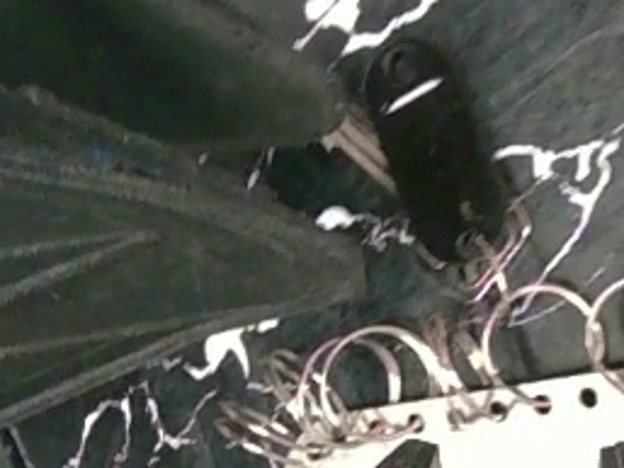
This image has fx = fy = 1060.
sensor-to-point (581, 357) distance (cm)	19.9
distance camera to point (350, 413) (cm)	23.1
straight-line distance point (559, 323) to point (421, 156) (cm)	4.4
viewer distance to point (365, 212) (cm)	22.8
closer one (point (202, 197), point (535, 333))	point (202, 197)
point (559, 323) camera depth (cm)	20.1
